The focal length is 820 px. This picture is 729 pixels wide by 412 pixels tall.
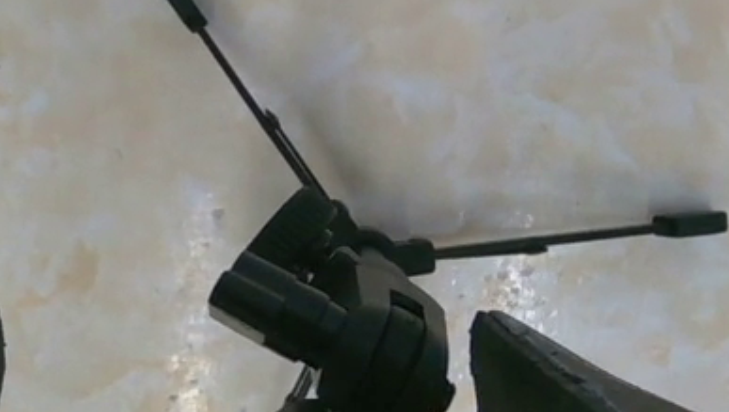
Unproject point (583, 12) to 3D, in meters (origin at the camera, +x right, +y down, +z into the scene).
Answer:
(0.077, -0.069, 0.304)

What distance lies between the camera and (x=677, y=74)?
306mm

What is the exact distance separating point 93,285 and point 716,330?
230 millimetres

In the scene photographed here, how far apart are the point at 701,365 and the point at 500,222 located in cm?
8.8

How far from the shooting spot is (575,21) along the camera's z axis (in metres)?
0.304

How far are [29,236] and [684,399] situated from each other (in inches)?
9.88

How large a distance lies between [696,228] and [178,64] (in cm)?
19.5

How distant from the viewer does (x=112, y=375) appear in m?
0.304

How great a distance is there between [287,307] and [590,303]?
0.589 feet

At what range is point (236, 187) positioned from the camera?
30.3 centimetres

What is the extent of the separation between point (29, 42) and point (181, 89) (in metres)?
0.062

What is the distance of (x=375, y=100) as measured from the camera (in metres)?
0.303

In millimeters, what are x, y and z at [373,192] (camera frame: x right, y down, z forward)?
(3, -5, 304)

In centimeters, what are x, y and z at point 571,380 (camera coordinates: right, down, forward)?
(2.6, 2.3, 10.9)

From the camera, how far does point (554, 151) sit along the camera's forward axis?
1.003 ft

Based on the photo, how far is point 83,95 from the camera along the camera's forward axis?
0.985 ft

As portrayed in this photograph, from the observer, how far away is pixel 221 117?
302mm

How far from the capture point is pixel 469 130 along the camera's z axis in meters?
0.305
